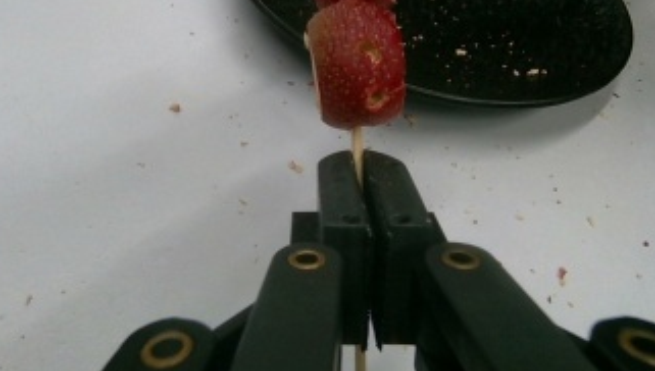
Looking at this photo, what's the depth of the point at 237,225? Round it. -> 15 centimetres
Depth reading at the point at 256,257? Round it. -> 14 centimetres
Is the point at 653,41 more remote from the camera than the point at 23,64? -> yes
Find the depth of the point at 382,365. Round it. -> 12 centimetres
